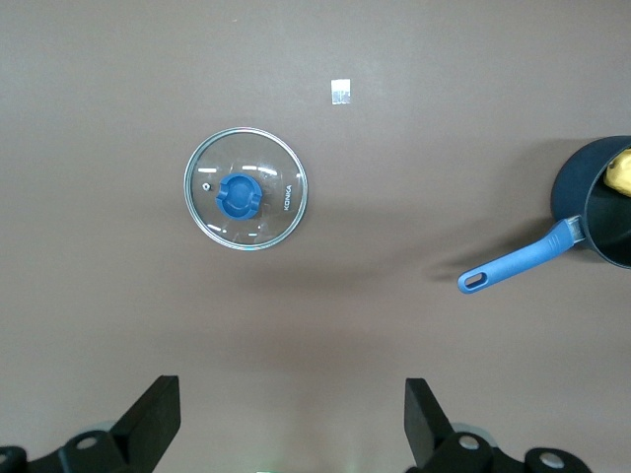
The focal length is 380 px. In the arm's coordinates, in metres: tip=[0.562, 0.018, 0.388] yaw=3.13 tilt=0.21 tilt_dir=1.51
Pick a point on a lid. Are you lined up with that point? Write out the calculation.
Lid: at (244, 176)
Going straight down, the gripper lands at: (313, 202)
Gap right in the image ≈ -0.087 m
Gap up in the image ≈ 0.045 m
Image right, in the arm's axes = (cos(yaw), sin(yaw)) = (cos(3.13), sin(3.13)) = (-1.000, 0.012)
Image up, in the arm's axes = (-sin(yaw), cos(yaw)) = (-0.012, -1.000)
Move = gap right × image right + gap up × image up = -0.087 × (-1.000, 0.012) + 0.045 × (-0.012, -1.000) = (0.086, -0.046) m
New position = tip + move = (0.562, 0.018) + (0.086, -0.046) = (0.648, -0.028) m
Length of the move = √(0.086² + (-0.046)²) = 0.098 m
Lined up (within 0.02 m)? 0.098 ≥ 0.02, so no
